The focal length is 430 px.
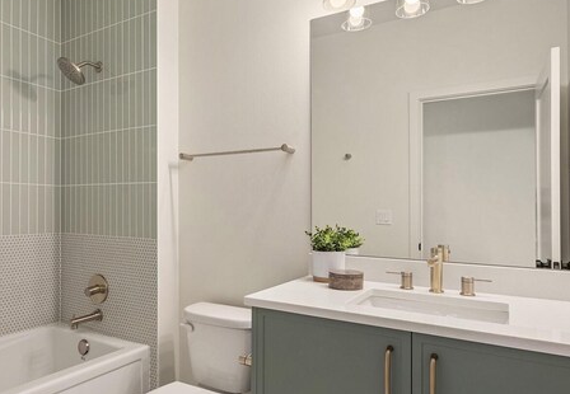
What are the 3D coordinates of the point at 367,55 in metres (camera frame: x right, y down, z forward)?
(0.33, -0.58, 1.80)

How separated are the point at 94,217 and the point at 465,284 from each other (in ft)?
6.33

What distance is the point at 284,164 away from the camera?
1.99 metres

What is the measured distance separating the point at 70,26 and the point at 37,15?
7.2 inches

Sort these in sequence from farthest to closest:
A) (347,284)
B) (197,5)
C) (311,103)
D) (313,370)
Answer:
(197,5), (311,103), (347,284), (313,370)

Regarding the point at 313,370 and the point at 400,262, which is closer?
the point at 313,370

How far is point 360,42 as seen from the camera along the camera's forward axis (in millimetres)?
1816

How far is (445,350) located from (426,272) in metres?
0.55

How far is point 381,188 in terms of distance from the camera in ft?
5.79

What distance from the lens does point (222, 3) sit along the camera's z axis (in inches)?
85.6

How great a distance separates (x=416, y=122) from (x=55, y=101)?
2125 mm

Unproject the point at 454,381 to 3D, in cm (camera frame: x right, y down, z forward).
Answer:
(43, 47, 112)

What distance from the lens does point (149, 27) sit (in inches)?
87.3

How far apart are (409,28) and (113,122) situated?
158 centimetres

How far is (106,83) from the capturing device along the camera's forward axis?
7.79 ft

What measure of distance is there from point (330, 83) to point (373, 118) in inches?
9.9

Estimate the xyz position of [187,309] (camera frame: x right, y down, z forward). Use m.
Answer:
(-0.45, 0.52, 1.96)

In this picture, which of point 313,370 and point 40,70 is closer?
point 313,370

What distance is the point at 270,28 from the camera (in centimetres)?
203

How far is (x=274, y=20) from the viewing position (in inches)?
79.6

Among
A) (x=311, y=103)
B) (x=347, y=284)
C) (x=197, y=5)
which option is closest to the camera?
(x=347, y=284)

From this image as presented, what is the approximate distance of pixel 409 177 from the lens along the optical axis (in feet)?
5.64

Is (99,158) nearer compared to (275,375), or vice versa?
(275,375)
